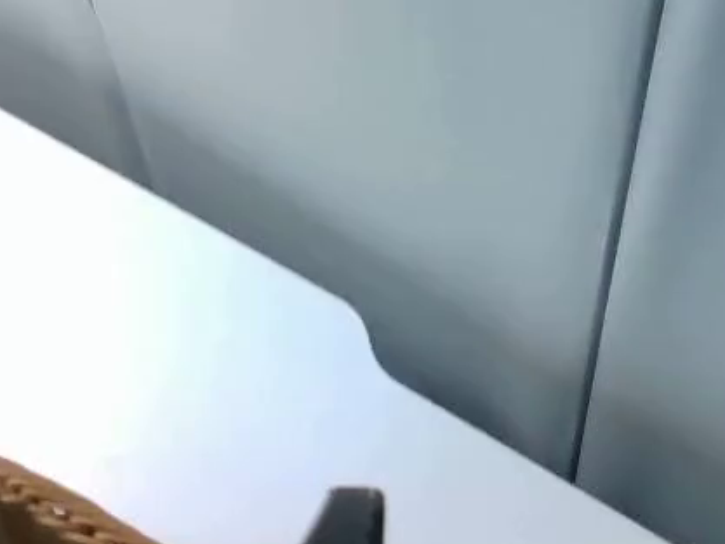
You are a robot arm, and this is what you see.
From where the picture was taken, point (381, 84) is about 54.0 centimeters away.
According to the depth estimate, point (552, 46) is 44.1 centimeters from the camera.
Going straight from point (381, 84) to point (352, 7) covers 4.3 centimeters.
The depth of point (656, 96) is 41.6 centimeters.
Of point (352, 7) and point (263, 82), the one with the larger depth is point (263, 82).
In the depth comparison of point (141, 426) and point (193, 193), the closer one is point (141, 426).
